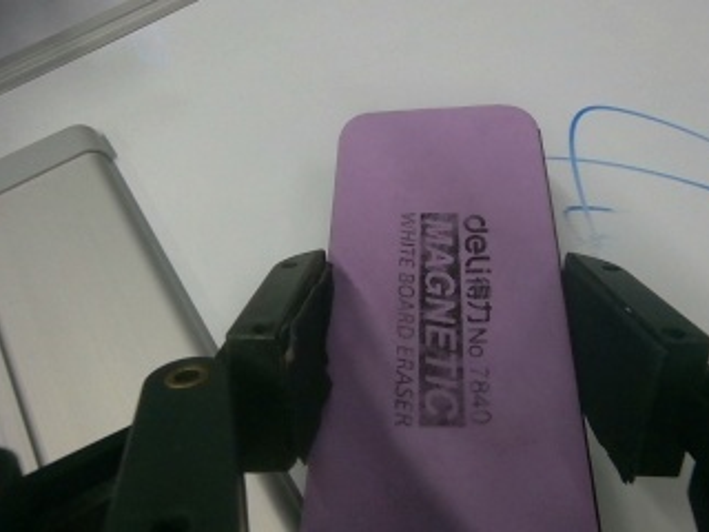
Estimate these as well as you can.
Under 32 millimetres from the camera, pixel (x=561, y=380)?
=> no
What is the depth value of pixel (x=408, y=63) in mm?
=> approximately 172 millimetres
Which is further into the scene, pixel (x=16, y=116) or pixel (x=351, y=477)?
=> pixel (x=16, y=116)
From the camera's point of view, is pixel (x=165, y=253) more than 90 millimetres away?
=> yes
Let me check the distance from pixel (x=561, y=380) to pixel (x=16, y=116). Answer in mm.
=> approximately 206 millimetres
